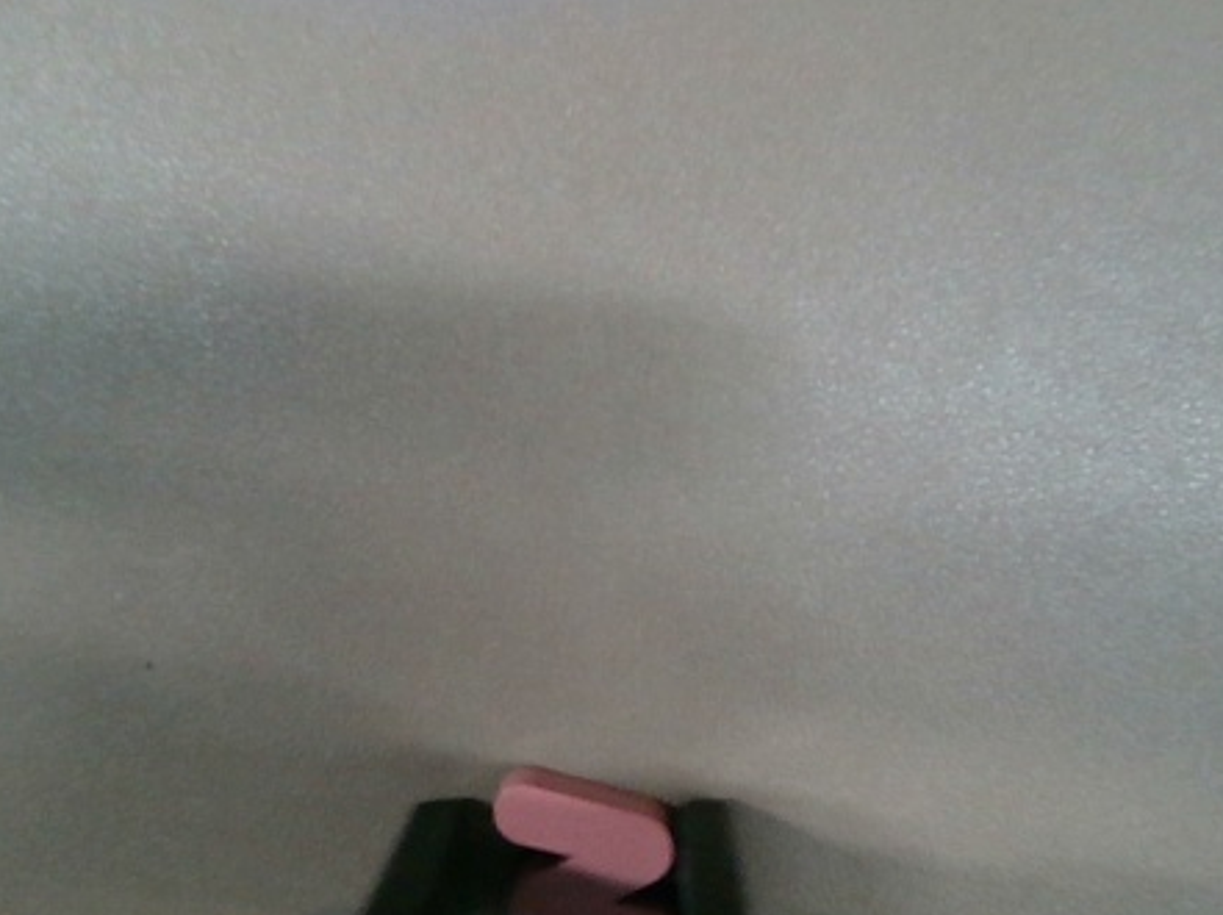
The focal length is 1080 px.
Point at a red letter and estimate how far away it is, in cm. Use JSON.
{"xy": [583, 827], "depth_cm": 15.0}
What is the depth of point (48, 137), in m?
0.152
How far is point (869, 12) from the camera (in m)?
0.150
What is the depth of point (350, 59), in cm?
15.1
